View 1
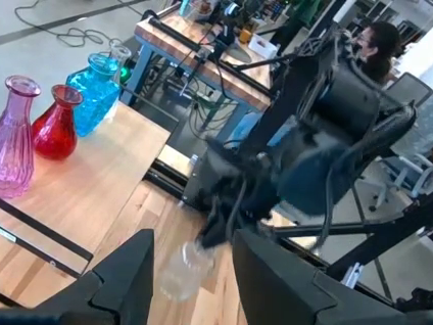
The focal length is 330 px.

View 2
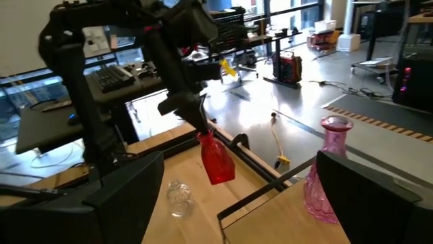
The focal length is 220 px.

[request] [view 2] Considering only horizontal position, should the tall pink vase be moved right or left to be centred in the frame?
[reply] left
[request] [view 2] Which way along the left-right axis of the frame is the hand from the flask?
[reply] right
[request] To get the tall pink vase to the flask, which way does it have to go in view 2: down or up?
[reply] down
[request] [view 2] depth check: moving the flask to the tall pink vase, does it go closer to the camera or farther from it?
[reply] closer
